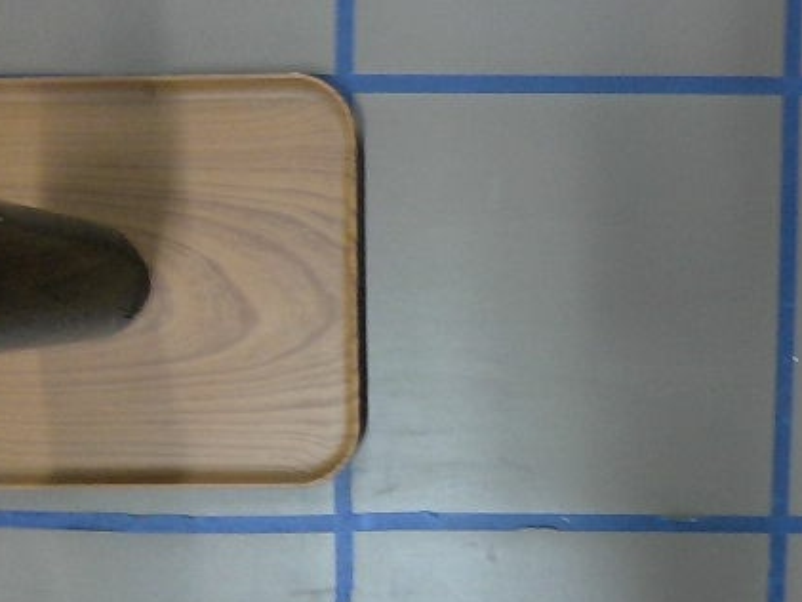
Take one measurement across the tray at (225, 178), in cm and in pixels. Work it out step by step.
True span ≈ 22.0 cm
Edge pixels: (135, 78), (138, 481)
Span in pixels = √((138 − 135)² + (481 − 78)²) = 403 px
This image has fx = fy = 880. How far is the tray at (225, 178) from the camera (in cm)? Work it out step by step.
Distance = focal length × true span ÷ span in pixels = 880 × 22.0 ÷ 403 = 48.0 cm
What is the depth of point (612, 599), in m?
0.492
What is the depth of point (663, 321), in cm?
48.3
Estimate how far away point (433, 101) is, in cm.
47.7
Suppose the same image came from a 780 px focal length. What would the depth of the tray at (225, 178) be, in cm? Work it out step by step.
Distance = focal length × true span ÷ span in pixels = 780 × 22.0 ÷ 403 = 42.6 cm
